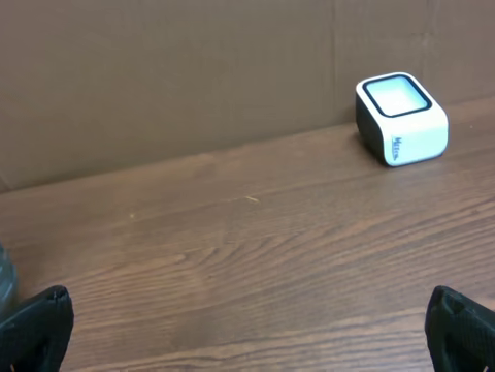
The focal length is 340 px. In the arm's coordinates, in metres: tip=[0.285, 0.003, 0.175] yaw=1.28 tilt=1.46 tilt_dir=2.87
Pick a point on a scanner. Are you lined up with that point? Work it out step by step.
Scanner: at (401, 118)
Spot straight below the gripper: below the picture
Gap right in the picture ≈ 0.190 m
Gap up in the picture ≈ 0.359 m
Picture right, in the arm's axes = (cos(yaw), sin(yaw)) = (cos(1.28), sin(1.28)) = (0.287, 0.958)
Picture up, in the arm's axes = (-sin(yaw), cos(yaw)) = (-0.958, 0.287)
Move = gap right × picture right + gap up × picture up = 0.190 × (0.287, 0.958) + 0.359 × (-0.958, 0.287) = (-0.289, 0.285) m
Goal = tip + move = (0.285, 0.003) + (-0.289, 0.285) = (-0.004, 0.288) m
Length of the move = √((-0.289)² + 0.285²) = 0.406 m
Lined up (within 0.02 m)? 0.406 ≥ 0.02, so no
